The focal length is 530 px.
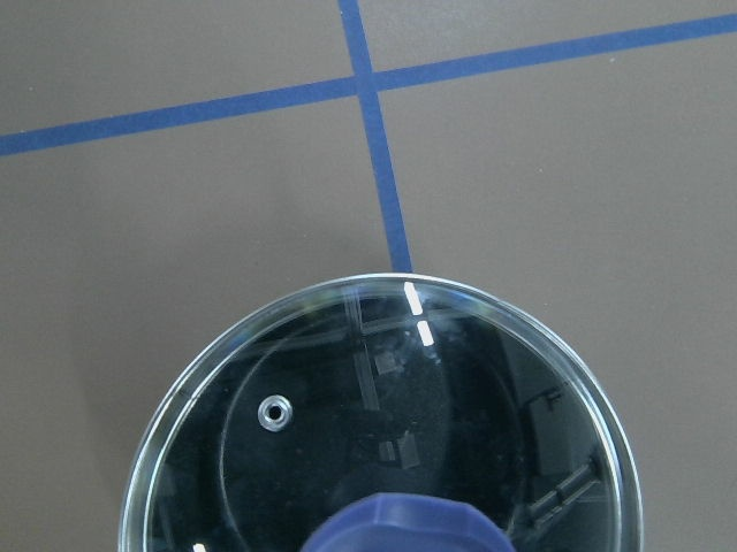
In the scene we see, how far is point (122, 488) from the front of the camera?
25.9cm

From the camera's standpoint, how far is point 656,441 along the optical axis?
0.914 ft

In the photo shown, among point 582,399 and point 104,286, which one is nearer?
point 582,399

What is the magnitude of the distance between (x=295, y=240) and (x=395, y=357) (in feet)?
0.270

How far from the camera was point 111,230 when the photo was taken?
264 millimetres

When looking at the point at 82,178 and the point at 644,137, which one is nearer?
the point at 82,178

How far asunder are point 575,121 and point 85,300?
10.47 inches

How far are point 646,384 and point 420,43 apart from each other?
0.214 meters

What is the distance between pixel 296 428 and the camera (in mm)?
229

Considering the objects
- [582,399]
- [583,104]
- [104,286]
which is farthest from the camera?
[583,104]

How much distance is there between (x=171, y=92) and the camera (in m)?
0.269

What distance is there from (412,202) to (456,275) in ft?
0.143

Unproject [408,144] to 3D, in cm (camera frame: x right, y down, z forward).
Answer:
(2.1, -6.9, 27.6)

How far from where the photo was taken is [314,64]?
0.274 meters

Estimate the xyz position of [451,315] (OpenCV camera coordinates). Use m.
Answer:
(0.035, 0.016, 0.226)

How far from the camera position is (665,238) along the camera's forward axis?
0.283 m

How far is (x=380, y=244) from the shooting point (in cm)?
27.3
